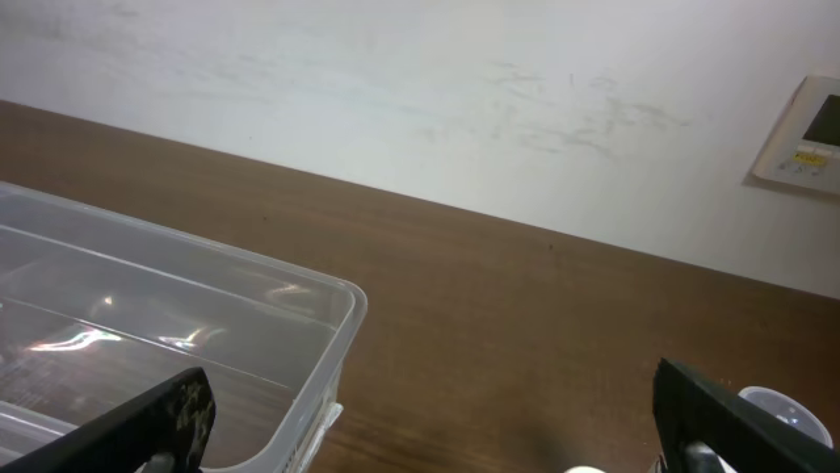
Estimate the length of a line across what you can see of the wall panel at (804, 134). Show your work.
Actual span ≈ 13.2 cm
Opposite edges: (794, 185), (817, 73)
Apparent span = √((817 − 794)² + (185 − 73)²) = 114 px
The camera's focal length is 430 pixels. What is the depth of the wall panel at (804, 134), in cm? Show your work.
Distance = focal length × actual span ÷ apparent span = 430 × 13.2 ÷ 114 = 49.8 cm
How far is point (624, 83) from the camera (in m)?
0.53
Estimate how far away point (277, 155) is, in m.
0.65
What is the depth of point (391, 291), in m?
0.43
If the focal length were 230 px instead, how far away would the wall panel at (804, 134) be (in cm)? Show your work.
Distance = focal length × actual span ÷ apparent span = 230 × 13.2 ÷ 114 = 26.6 cm
